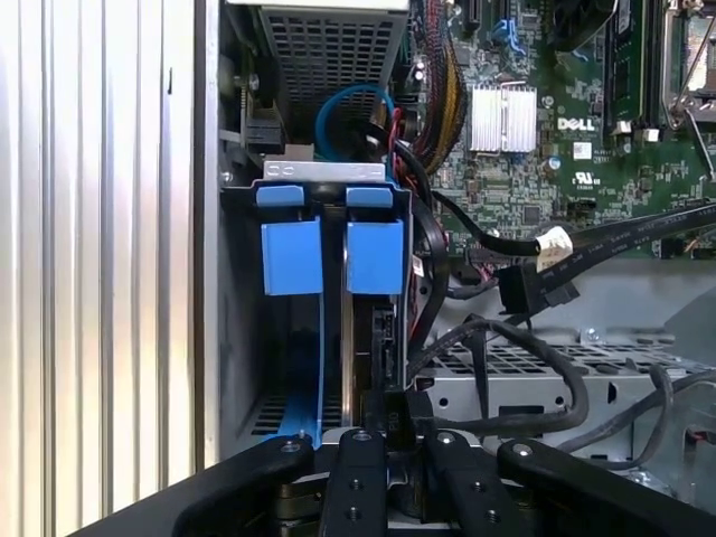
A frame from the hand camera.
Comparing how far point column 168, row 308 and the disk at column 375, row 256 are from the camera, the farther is point column 168, row 308.
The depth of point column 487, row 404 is 222mm.
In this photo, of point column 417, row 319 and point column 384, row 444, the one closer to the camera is point column 384, row 444.
